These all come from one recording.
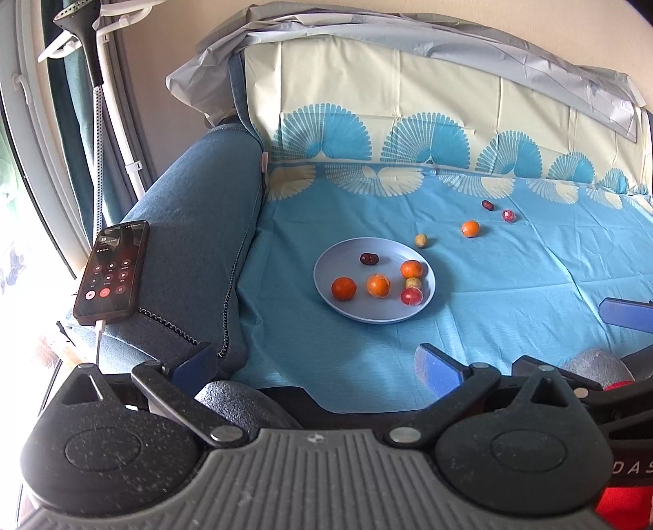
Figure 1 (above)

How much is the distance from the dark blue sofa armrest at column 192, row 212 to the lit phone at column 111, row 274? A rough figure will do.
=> Roughly 166 millimeters in a straight line.
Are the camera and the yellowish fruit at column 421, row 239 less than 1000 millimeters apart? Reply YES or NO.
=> YES
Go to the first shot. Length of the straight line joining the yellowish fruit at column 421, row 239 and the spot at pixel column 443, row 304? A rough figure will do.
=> Estimated: 160 millimeters.
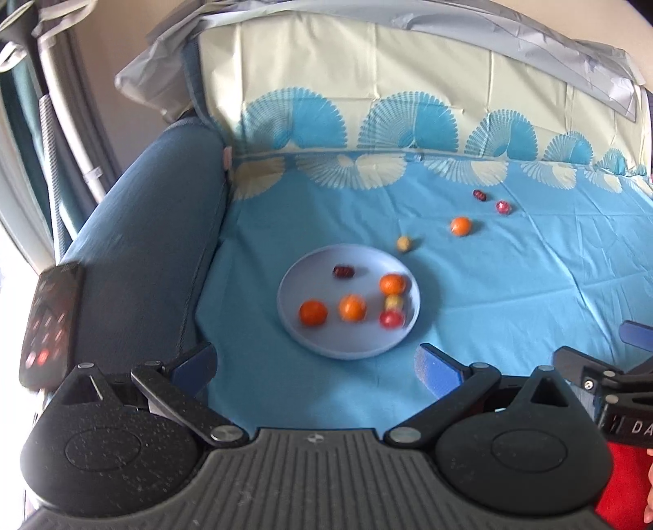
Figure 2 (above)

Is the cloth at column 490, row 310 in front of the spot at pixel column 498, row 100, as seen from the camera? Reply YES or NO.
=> YES
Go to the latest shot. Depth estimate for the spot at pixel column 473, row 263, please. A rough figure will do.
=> It's 471 millimeters away.
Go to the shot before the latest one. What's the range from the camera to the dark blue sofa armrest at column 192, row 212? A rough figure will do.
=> 412 millimeters, roughly.
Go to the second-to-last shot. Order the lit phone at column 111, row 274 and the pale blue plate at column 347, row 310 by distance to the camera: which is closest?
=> Pretty sure it's the lit phone.
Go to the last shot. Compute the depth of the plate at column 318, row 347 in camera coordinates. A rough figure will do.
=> Roughly 377 millimeters from the viewpoint.
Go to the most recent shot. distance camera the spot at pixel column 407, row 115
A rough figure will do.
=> It's about 642 millimeters away.
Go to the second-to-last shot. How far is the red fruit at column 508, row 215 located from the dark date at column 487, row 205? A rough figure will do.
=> 64 millimeters
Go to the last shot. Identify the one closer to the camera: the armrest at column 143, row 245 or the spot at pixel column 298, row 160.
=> Should be the armrest at column 143, row 245.
